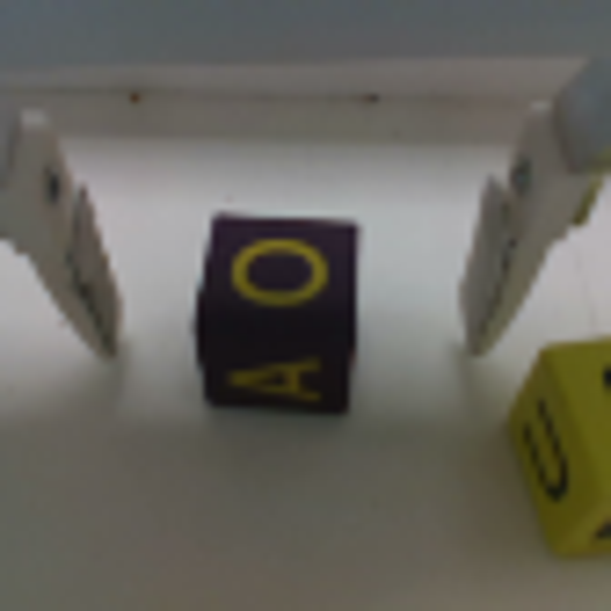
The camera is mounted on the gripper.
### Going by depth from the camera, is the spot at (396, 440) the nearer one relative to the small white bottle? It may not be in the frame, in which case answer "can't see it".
can't see it

